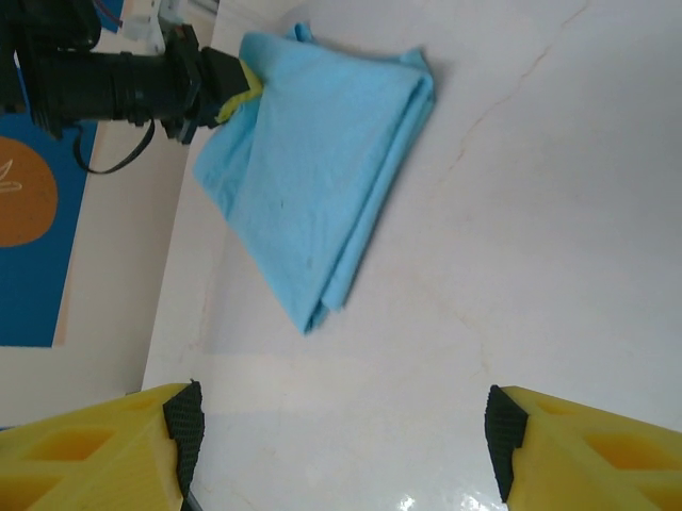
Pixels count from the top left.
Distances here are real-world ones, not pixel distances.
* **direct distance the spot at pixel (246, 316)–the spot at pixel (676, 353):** 13.8 inches
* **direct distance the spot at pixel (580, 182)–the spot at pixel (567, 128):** 1.1 inches
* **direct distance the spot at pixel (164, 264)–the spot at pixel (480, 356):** 26.2 inches
